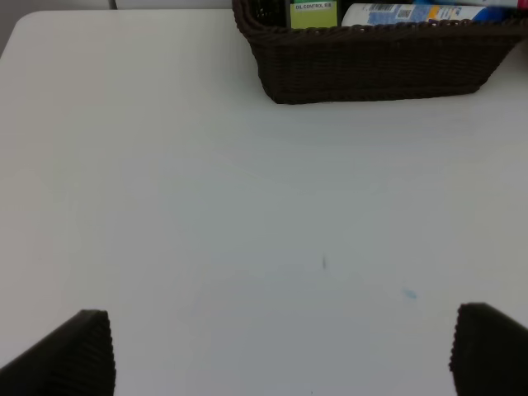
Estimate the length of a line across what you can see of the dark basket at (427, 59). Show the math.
Physical size: about 26.7 cm
Edge pixels: (252, 51), (508, 51)
Apparent size = 508 - 252 = 256 px
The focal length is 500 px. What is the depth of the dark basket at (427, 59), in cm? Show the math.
Depth = focal length * physical size / apparent size = 500 * 26.7 / 256 = 52.1 cm
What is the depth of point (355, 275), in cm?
44.7
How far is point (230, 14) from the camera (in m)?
0.68
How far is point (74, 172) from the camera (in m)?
0.51
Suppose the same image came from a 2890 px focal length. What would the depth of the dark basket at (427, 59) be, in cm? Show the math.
Depth = focal length * physical size / apparent size = 2890 * 26.7 / 256 = 301.4 cm
